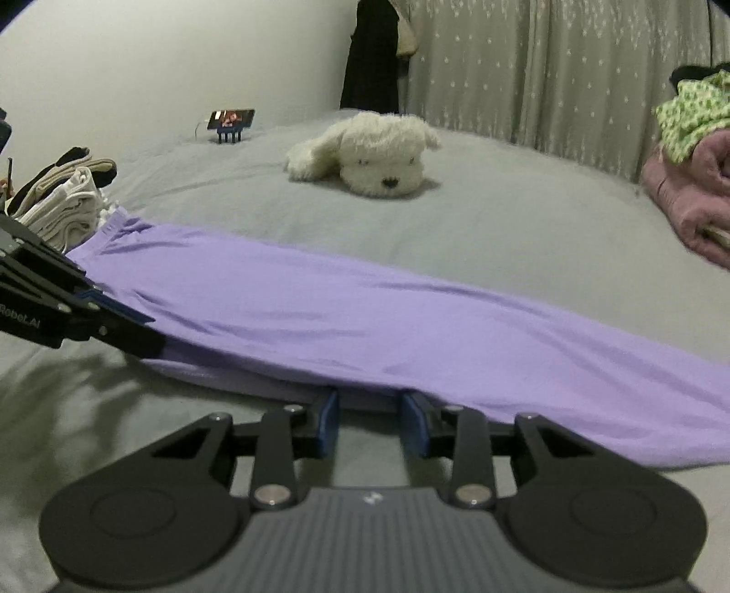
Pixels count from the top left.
Prompt: How far back from the lens is the spot at pixel (362, 345)?
Response: Roughly 20.6 centimetres.

Prompt: How far back from the lens is the spot at pixel (417, 333)?
Response: Roughly 21.7 centimetres.

Prompt: How far back from the lens is the spot at pixel (417, 235)?
Response: Roughly 35.0 centimetres.

Prompt: How far back from the lens is the spot at pixel (313, 106)?
Response: Roughly 205.3 centimetres.

Prompt: How far back from the lens is the spot at pixel (601, 197)?
Response: Roughly 62.4 centimetres.

Prompt: How far back from the lens is the spot at pixel (135, 187)?
Response: Roughly 52.8 centimetres.

Prompt: Estimate how far from the lens the spot at pixel (93, 239) is.
Response: Roughly 29.1 centimetres.

Prompt: In three-dimensional space, how far apart are the spot at pixel (362, 345) and the spot at pixel (313, 106)?
Response: Roughly 239.5 centimetres.

